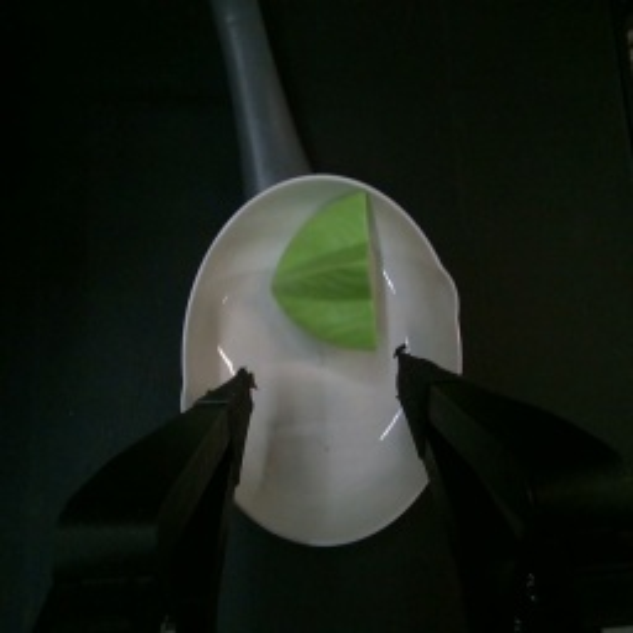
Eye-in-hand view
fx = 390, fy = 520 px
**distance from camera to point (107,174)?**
186 mm

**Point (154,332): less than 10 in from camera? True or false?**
True

